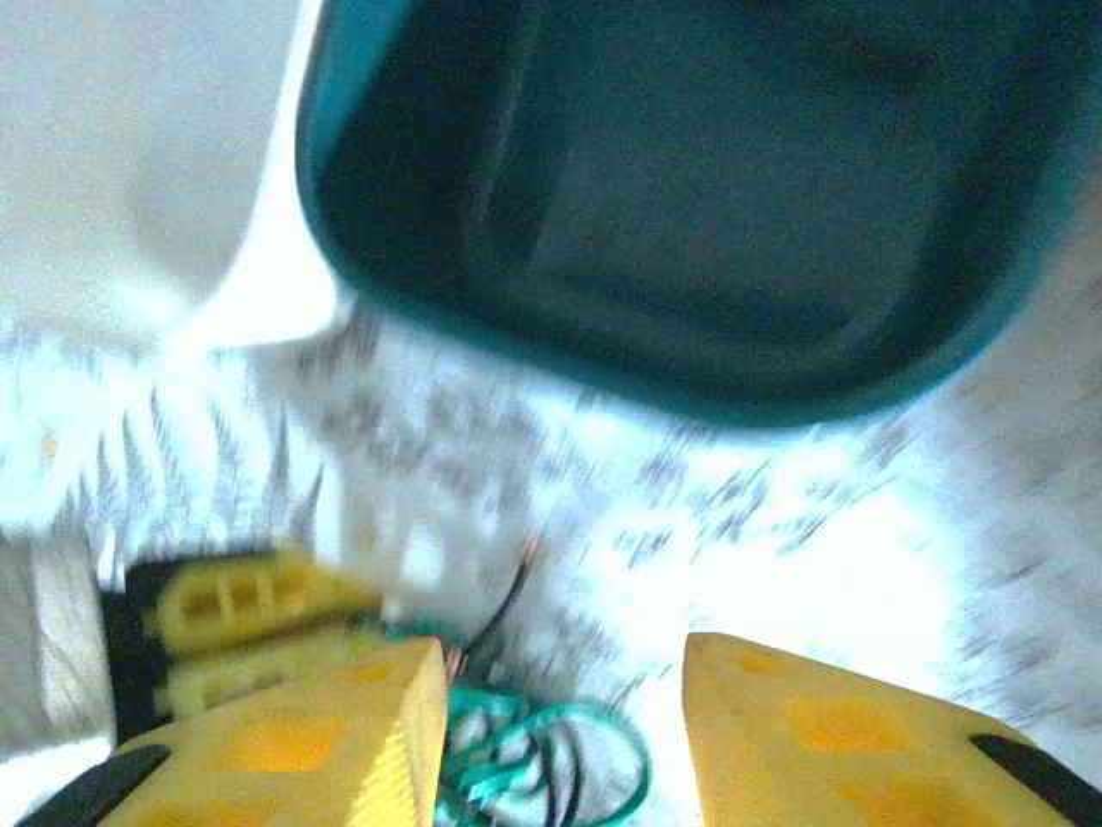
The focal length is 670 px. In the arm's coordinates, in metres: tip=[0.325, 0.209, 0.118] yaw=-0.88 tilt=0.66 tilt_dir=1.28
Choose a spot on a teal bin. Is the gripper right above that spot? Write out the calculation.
Teal bin: pixel (751, 214)
Going straight down, the gripper lands at: (707, 571)
Gap right in the image ≈ 0.018 m
Gap up in the image ≈ 0.098 m
Image right, in the arm's axes = (cos(yaw), sin(yaw)) = (cos(-0.88), sin(-0.88)) = (0.637, -0.771)
Image up, in the arm's axes = (-sin(yaw), cos(yaw)) = (0.771, 0.637)
Move = gap right × image right + gap up × image up = 0.018 × (0.637, -0.771) + 0.098 × (0.771, 0.637) = (0.087, 0.049) m
Goal = tip + move = (0.325, 0.209) + (0.087, 0.049) = (0.412, 0.258) m
Distance to move = √(0.087² + 0.049²) = 0.100 m
Lined up (within 0.02 m)? 0.100 ≥ 0.02, so no
